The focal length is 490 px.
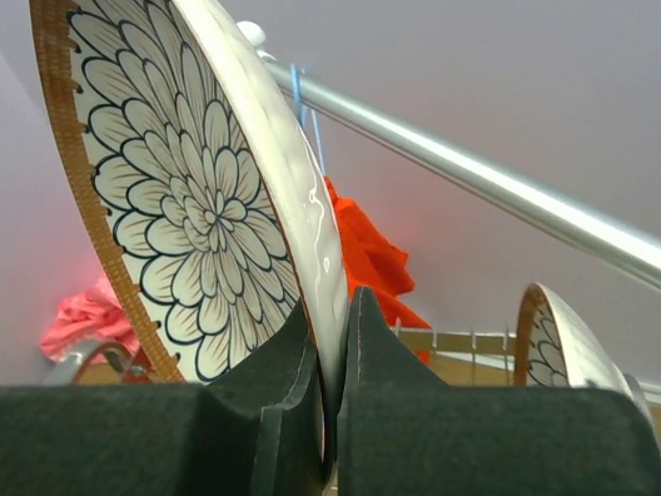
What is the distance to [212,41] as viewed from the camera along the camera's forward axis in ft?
0.296

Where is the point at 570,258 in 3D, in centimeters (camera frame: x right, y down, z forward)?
(31.3, 1.4, 62.1)

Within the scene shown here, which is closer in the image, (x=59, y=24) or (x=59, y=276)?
(x=59, y=24)

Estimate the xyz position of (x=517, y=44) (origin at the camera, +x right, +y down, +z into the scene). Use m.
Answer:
(0.187, -0.204, 0.473)

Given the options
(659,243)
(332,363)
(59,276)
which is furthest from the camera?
(59,276)

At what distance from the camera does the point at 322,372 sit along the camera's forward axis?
0.091 meters

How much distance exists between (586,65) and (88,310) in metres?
0.856

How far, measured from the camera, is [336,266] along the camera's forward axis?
0.106 metres

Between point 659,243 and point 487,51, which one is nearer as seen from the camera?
point 659,243

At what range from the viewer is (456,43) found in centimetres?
49.6

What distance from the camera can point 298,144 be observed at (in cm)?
10.3

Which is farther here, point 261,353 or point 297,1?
point 297,1

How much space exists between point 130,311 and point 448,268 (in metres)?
0.541

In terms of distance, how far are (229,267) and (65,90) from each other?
104 mm

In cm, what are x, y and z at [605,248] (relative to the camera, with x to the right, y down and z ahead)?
(10.9, 0.0, 18.9)

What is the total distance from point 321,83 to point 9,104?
0.680 metres

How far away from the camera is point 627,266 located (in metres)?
0.183

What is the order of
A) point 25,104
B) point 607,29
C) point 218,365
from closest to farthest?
point 218,365 → point 607,29 → point 25,104

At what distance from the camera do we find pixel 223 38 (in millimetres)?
92

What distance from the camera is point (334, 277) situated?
10.4cm

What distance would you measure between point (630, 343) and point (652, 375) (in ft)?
0.249

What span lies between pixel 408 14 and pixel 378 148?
0.174 metres

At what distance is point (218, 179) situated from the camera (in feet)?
0.642
